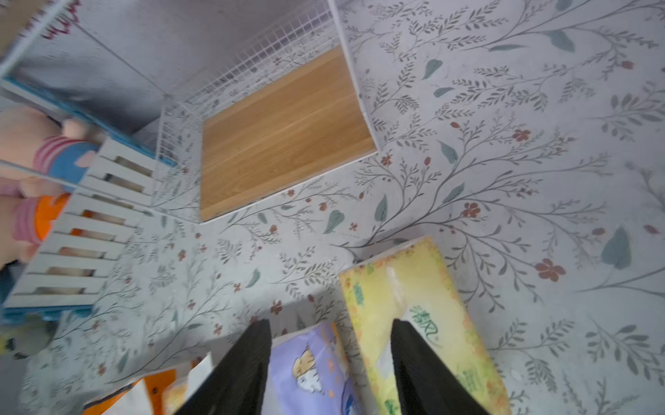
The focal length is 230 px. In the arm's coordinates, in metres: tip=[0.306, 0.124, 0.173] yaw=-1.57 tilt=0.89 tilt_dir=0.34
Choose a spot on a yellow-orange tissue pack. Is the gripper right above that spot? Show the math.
Yellow-orange tissue pack: at (400, 286)
Spot straight below the gripper: (382, 316)
Gap right in the image ≈ 0.017 m
Gap up in the image ≈ 0.022 m
Image right, in the arm's axes = (cos(yaw), sin(yaw)) = (cos(-1.57), sin(-1.57)) = (0.001, -1.000)
Image up, in the arm's axes = (-sin(yaw), cos(yaw)) = (1.000, 0.001)
Move = gap right × image right + gap up × image up = 0.017 × (0.001, -1.000) + 0.022 × (1.000, 0.001) = (0.022, -0.017) m
Goal = tip + move = (0.306, 0.124) + (0.022, -0.017) = (0.328, 0.107) m
Distance to move = √(0.022² + (-0.017)²) = 0.028 m
Lined up (within 0.02 m)? 0.028 ≥ 0.02, so no
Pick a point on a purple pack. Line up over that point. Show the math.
Purple pack: at (310, 378)
Spot straight below the gripper: (382, 316)
Gap right in the image ≈ -0.065 m
Gap up in the image ≈ -0.048 m
Image right, in the arm's axes = (cos(yaw), sin(yaw)) = (cos(-1.57), sin(-1.57)) = (0.001, -1.000)
Image up, in the arm's axes = (-sin(yaw), cos(yaw)) = (1.000, 0.001)
Move = gap right × image right + gap up × image up = -0.065 × (0.001, -1.000) + (-0.048) × (1.000, 0.001) = (-0.048, 0.065) m
Goal = tip + move = (0.306, 0.124) + (-0.048, 0.065) = (0.258, 0.189) m
Distance to move = √((-0.048)² + 0.065²) = 0.081 m
Already lined up (within 0.02 m)? 0.081 ≥ 0.02, so no
